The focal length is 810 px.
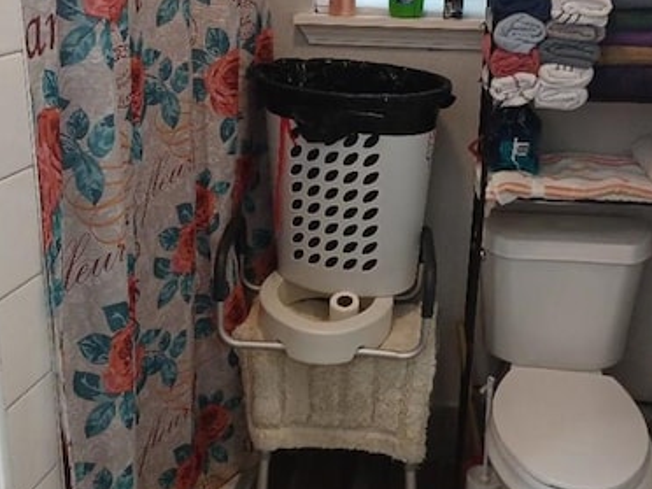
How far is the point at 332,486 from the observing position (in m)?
2.21

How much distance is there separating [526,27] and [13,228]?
1093mm

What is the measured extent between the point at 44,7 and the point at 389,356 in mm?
1012

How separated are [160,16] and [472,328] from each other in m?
1.01

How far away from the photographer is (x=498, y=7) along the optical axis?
63.5 inches

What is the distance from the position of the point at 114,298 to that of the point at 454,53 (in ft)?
3.62

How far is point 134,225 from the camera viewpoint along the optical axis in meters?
1.54

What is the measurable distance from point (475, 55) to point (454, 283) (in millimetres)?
631

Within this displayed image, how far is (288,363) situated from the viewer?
1846 mm

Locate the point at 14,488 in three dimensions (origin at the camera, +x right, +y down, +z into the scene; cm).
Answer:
(-38, 29, 103)

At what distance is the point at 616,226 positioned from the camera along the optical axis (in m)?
1.95

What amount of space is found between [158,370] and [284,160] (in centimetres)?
53

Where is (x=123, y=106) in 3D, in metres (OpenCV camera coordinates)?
(-0.34, -0.23, 1.37)

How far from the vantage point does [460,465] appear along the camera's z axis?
6.78 feet

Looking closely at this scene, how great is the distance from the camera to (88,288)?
1342mm

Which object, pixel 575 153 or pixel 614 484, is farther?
pixel 575 153

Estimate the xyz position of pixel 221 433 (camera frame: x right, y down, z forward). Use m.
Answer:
(-0.26, 0.47, 2.08)

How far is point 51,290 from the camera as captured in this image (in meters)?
1.08

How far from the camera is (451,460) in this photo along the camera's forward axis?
2282 mm

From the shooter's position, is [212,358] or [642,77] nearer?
[642,77]
